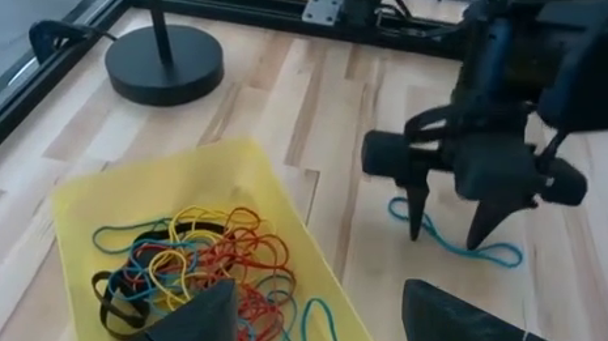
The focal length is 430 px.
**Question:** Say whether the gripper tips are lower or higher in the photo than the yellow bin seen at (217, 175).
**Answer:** lower

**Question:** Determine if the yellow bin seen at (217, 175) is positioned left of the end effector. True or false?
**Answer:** true

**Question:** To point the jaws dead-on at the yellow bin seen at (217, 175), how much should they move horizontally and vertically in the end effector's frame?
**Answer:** 80mm to the left, 48mm down

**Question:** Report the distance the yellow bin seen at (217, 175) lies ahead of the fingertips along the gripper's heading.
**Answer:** 336mm

